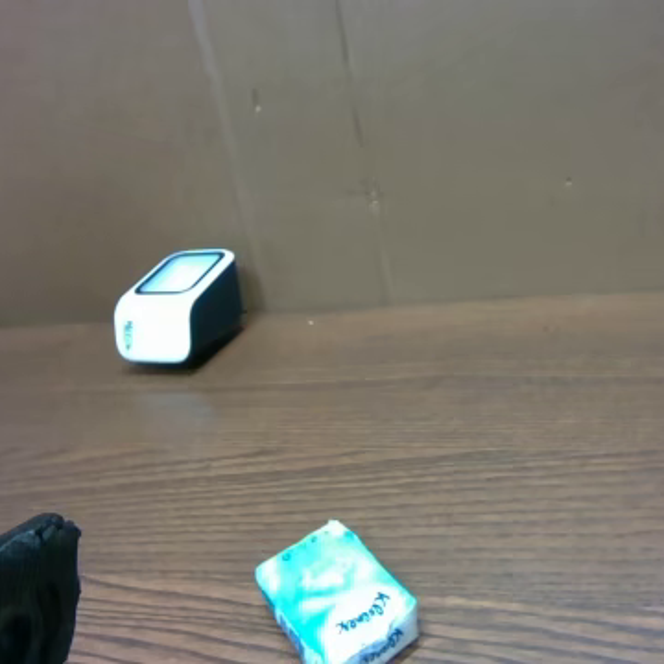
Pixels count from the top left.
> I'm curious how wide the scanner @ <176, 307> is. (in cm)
Looks like 12.7 cm.
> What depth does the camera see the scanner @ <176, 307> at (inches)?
Somewhere near 21.8 in.
